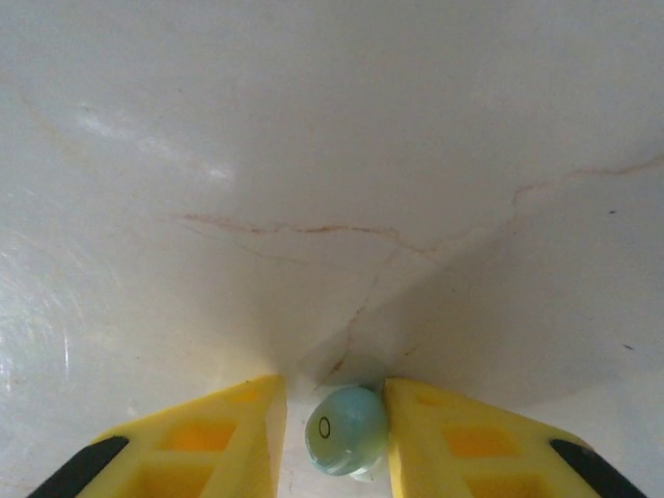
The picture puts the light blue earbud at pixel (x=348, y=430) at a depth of 3.2 inches.
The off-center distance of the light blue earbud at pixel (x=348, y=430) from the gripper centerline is 0.1 inches right.
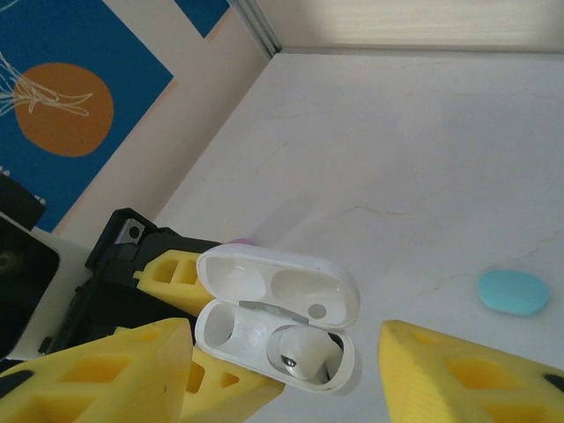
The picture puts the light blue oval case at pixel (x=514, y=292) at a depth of 13.3 inches.
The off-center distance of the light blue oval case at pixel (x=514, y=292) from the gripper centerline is 9.0 inches right.
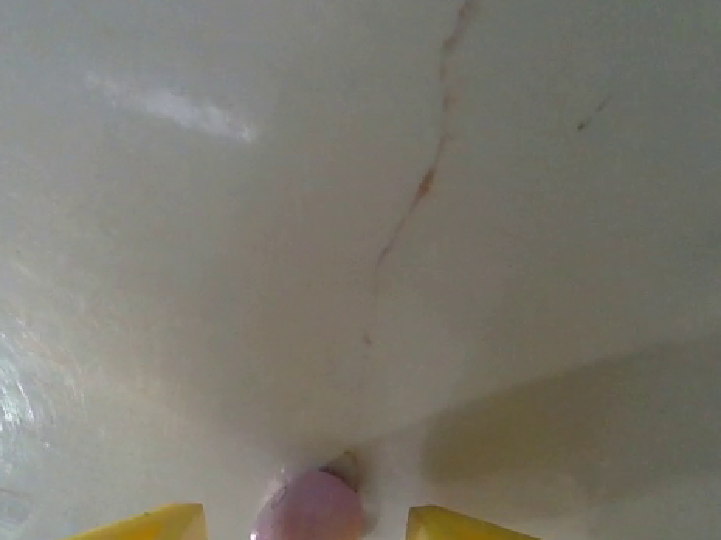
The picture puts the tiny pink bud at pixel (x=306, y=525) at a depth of 3.9 inches.
